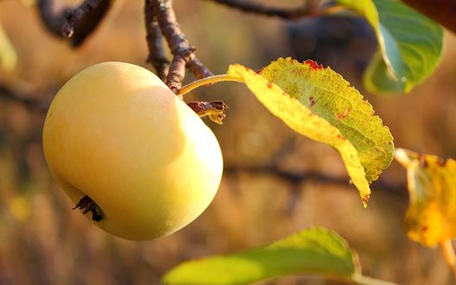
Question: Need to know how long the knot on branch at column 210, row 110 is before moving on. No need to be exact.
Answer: About 15 mm.

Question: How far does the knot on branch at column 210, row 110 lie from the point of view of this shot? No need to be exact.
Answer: Depth: 389 mm.

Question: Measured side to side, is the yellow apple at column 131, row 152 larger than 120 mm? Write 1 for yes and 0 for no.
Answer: 0

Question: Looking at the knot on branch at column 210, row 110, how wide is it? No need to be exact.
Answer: 7 mm or so.

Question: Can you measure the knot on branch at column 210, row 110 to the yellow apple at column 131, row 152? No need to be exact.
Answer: approx 49 mm

